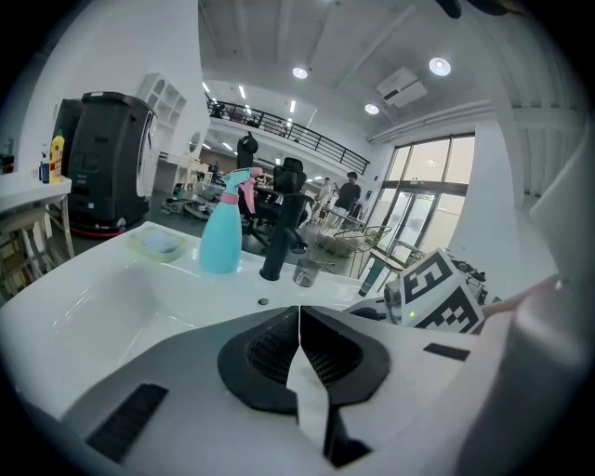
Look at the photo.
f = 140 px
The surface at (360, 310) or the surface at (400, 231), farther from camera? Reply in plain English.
As for the surface at (360, 310) and the surface at (400, 231), the farther away is the surface at (400, 231).
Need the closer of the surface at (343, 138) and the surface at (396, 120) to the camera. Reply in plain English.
Between the surface at (343, 138) and the surface at (396, 120), the one closer to the camera is the surface at (396, 120).
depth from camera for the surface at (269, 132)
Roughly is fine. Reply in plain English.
From the viewpoint of this photo, the surface at (269, 132) is 4.8 meters away.
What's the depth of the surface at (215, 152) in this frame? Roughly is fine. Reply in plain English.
The depth of the surface at (215, 152) is 5.3 meters.
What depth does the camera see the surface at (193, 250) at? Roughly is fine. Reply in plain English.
The surface at (193, 250) sits 0.3 meters from the camera.
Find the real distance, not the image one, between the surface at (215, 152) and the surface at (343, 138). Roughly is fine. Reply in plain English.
The surface at (215, 152) and the surface at (343, 138) are 5.8 meters apart.
